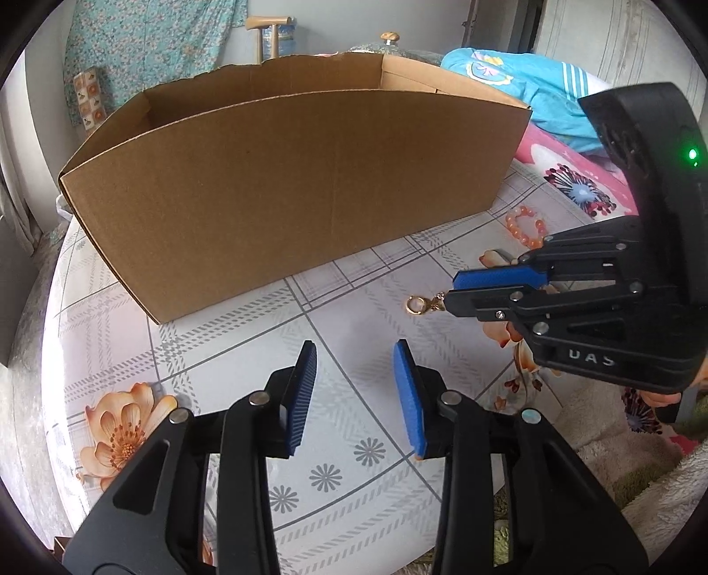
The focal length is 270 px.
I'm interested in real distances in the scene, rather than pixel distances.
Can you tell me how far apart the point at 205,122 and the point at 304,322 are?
115mm

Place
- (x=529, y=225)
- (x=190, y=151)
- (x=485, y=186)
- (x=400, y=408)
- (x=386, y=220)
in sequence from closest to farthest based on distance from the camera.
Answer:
(x=190, y=151)
(x=400, y=408)
(x=386, y=220)
(x=485, y=186)
(x=529, y=225)

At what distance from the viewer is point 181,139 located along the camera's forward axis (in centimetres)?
7.4

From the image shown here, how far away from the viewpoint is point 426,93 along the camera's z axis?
4.16 inches

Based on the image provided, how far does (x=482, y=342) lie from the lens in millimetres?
153

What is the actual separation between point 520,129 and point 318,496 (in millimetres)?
275

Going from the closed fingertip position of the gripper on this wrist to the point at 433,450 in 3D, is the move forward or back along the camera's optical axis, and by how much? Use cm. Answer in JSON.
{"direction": "back", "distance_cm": 7.0}

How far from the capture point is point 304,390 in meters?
0.088

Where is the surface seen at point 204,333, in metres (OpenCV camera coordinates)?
(-0.090, 0.031, 0.141)

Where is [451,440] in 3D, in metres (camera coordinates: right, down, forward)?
(0.025, 0.042, 0.060)

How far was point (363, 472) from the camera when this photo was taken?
0.105m

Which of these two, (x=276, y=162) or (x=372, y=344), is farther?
(x=372, y=344)

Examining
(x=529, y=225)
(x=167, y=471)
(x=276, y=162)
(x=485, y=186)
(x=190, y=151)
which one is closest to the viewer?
(x=167, y=471)

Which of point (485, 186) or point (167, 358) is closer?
point (167, 358)

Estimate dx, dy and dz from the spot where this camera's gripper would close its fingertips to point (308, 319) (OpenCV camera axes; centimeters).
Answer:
(-2.8, -1.3, 2.4)

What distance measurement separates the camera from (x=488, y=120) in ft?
0.458

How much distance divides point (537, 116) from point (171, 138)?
0.734 meters

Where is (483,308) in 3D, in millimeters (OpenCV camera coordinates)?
(68, 14, 133)

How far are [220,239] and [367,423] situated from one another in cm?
11.5

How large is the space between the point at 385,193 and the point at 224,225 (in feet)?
0.301

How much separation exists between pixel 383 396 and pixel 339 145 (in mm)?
124

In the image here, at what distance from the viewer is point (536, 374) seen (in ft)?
0.458

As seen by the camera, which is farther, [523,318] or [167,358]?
[167,358]

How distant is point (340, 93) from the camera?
9.1 centimetres

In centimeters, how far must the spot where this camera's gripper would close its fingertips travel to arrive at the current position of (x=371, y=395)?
2.5

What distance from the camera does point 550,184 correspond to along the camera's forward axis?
264mm

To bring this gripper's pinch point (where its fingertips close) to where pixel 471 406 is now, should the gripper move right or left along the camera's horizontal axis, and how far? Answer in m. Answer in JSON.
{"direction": "right", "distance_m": 0.034}
